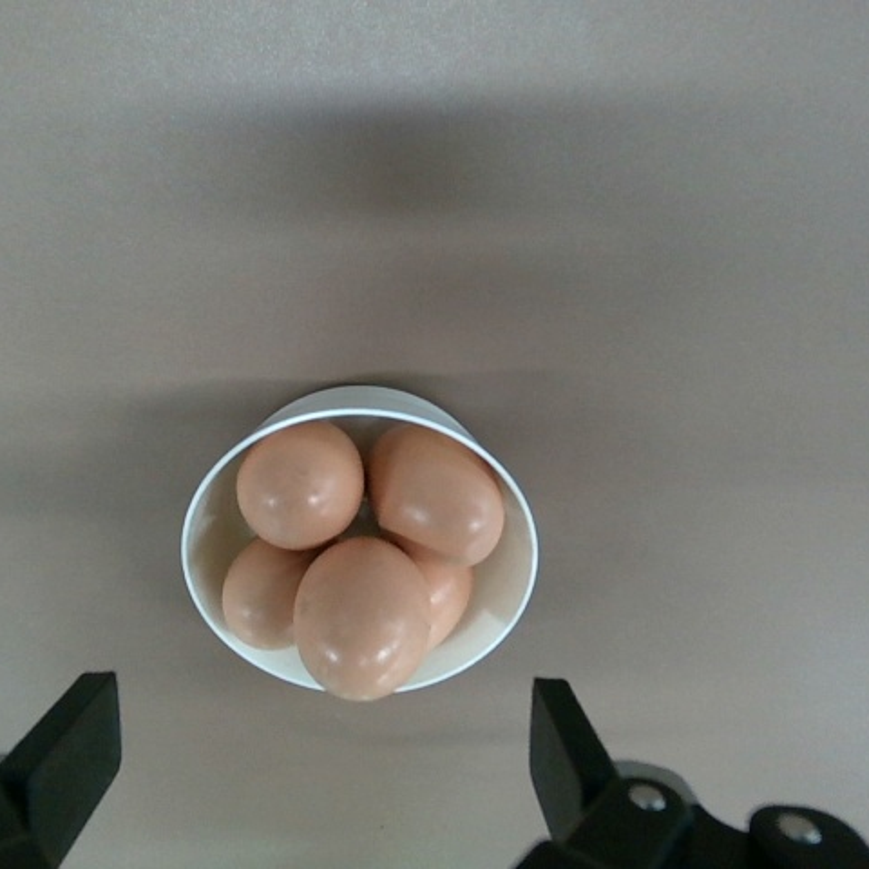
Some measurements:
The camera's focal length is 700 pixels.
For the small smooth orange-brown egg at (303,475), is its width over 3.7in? nope
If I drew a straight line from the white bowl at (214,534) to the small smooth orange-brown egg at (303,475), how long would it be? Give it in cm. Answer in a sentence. The 3D distance between the white bowl at (214,534) and the small smooth orange-brown egg at (303,475) comes to 5.3cm.
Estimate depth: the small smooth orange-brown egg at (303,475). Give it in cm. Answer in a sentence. From where the picture was taken, the small smooth orange-brown egg at (303,475) is about 21.6cm away.
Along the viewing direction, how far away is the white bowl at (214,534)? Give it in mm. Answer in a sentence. The depth of the white bowl at (214,534) is 249mm.
